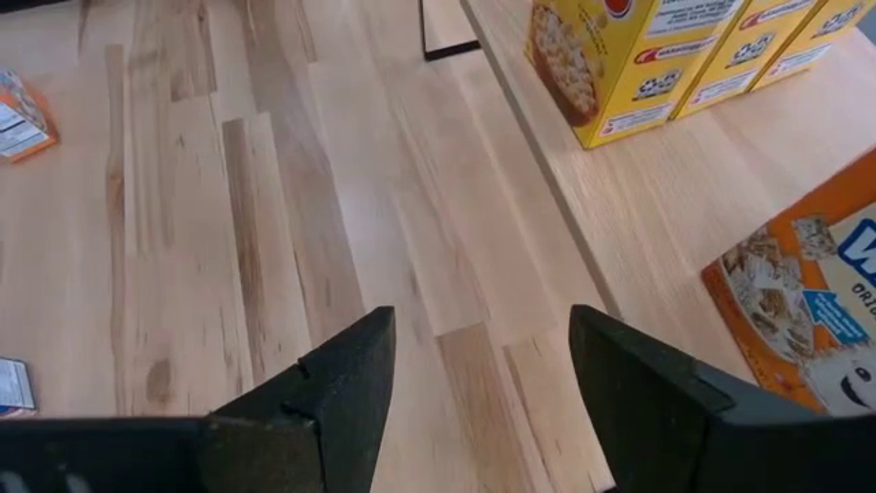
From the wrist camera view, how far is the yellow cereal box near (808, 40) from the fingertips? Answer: ~0.215 meters
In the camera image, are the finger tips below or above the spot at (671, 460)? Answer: above
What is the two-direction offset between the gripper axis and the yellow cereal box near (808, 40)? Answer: right 0.156 meters, then up 0.074 meters
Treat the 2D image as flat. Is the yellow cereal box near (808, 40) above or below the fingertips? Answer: above
